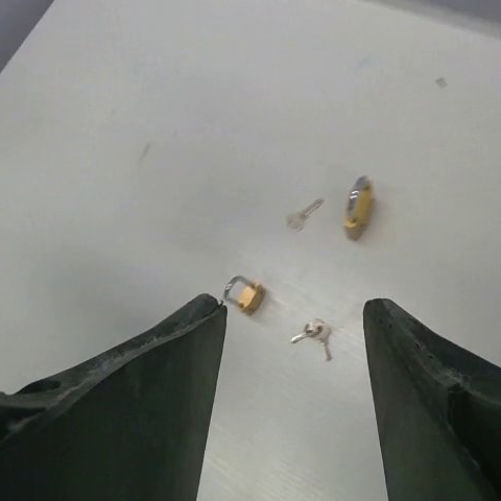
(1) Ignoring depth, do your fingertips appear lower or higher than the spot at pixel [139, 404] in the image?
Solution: Higher.
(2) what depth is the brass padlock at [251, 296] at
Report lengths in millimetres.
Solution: 407 mm.
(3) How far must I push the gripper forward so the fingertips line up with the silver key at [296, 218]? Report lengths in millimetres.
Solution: 228 mm.
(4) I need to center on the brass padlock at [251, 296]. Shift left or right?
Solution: Left.
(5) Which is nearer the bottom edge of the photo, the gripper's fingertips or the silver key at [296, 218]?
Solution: The gripper's fingertips.
